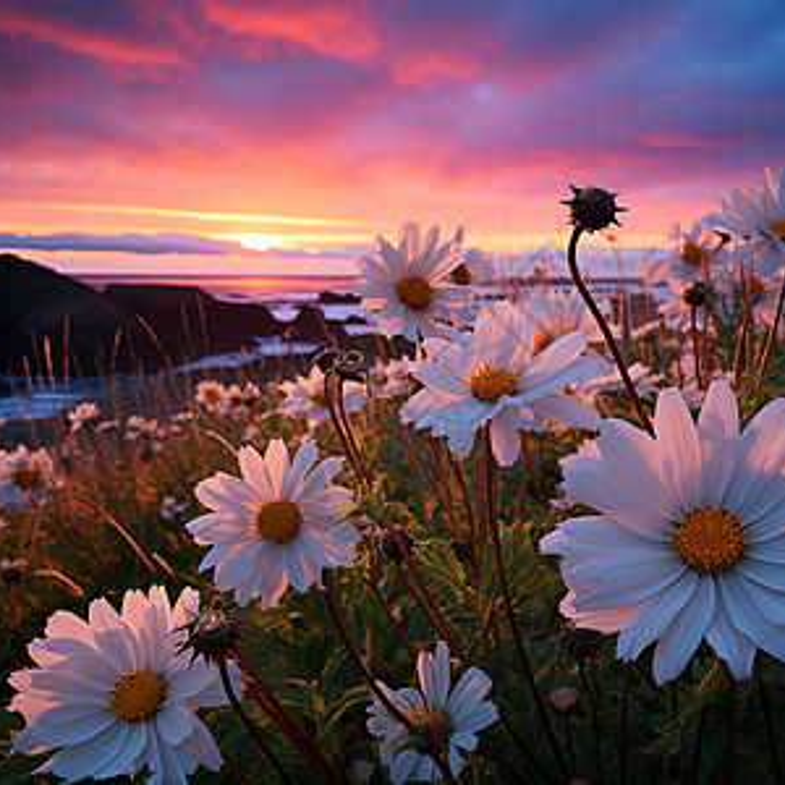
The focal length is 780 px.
What distance is the small white flower located at (501, 383) from the camera at?
9.5 inches or so.
Guess how far the yellow flower center located at (710, 540) is from the lens.
7.5 inches from the camera.
distance camera the white daisy flower located at (705, 537)
Its depth is about 7.5 inches.
For the log: distance between the small white flower located at (501, 383) and the white daisy flower located at (705, 537)?
About 3.1 inches, straight-line.
How far does the camera sit from the spot at (456, 385)?
Its depth is about 9.6 inches.
Compute the depth of the spot at (257, 522) in camera coordinates.
Somewhere near 10.7 inches.
Distance of the spot at (291, 501) from the lens?
11.0 inches.
